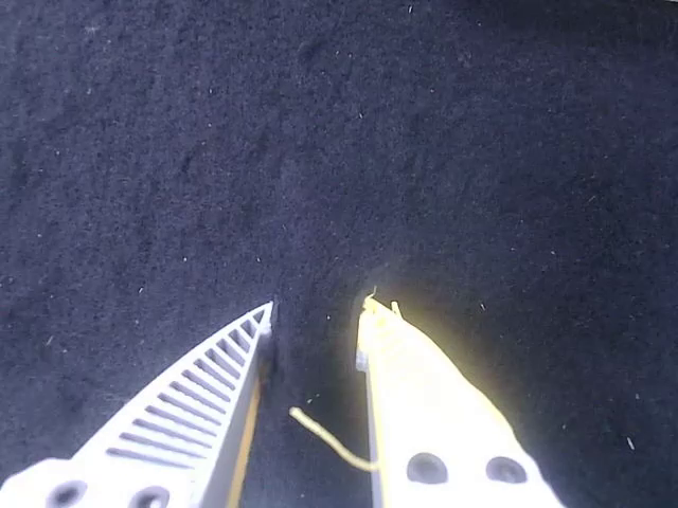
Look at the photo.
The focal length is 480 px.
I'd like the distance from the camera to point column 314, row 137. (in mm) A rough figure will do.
174

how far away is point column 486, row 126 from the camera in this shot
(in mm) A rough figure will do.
172

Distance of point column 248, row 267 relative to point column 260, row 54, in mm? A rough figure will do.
83

